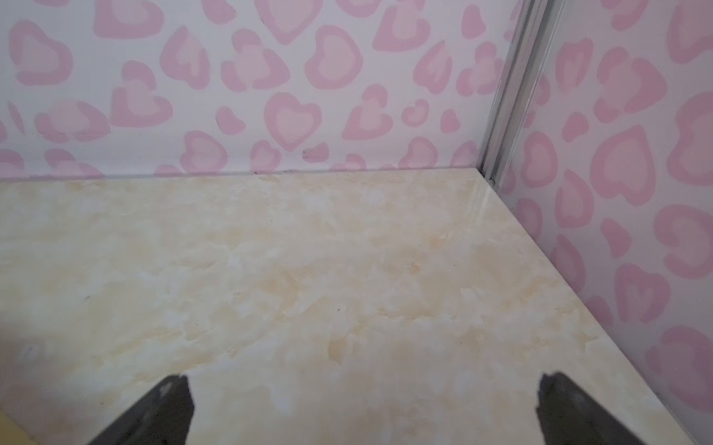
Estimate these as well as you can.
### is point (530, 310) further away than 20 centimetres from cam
yes

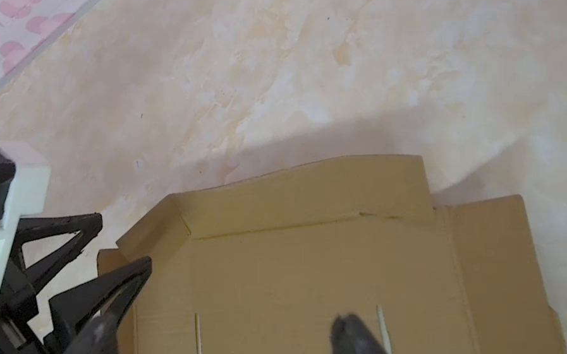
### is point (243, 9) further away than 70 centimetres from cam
no

